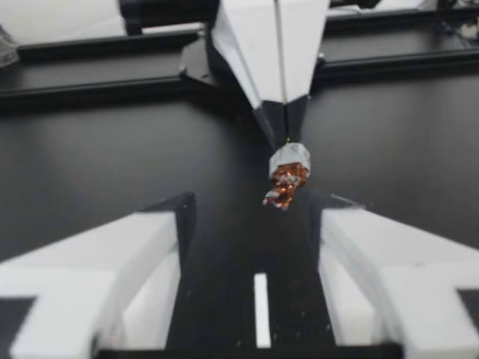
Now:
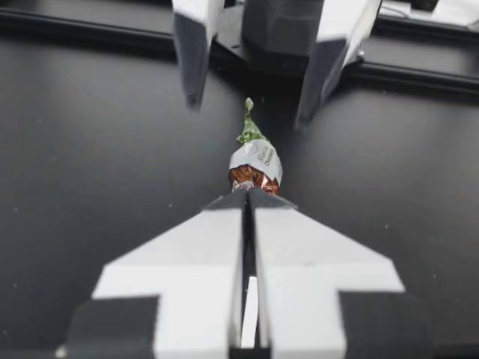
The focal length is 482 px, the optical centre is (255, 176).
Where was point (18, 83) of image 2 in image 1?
[14, 155]
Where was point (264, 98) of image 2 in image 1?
[240, 114]
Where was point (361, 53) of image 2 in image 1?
[321, 55]
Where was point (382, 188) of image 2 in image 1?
[367, 170]
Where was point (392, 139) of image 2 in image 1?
[367, 125]
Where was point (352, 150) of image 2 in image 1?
[332, 143]
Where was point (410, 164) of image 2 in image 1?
[388, 143]
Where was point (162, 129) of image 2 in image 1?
[154, 165]
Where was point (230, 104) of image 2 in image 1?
[211, 128]
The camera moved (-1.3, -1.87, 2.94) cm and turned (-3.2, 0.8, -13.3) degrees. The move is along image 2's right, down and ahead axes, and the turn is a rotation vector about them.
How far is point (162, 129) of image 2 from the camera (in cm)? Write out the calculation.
Same point in image 1: (154, 165)
Lens distortion: small
Without the rotation = (154, 165) rotated by (3.2, -0.8, 13.3) degrees = (155, 114)
Parallax in y = 114 - 129 = -15 px
Pixels from centre = 114 - 176 = -62 px
Depth = (focal length × move down - pixels from centre × move ahead) / parallax = (482 × (-1.87) - (-62) × 2.94) / (-15) = (-901.34 - (-182.28)) / (-15) = -719.06 / (-15) = 47.9 cm
